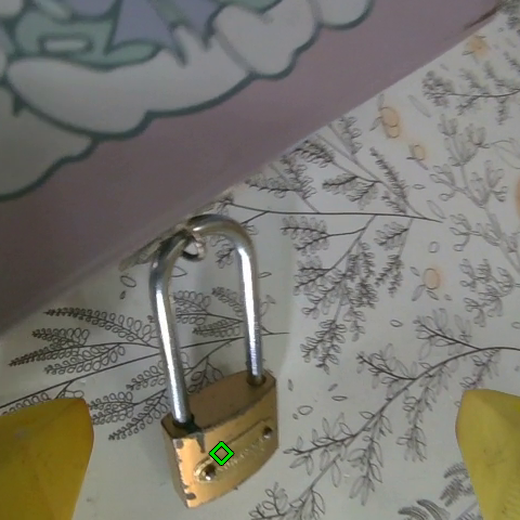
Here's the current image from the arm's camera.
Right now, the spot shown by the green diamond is 18mm from the gripper tips.
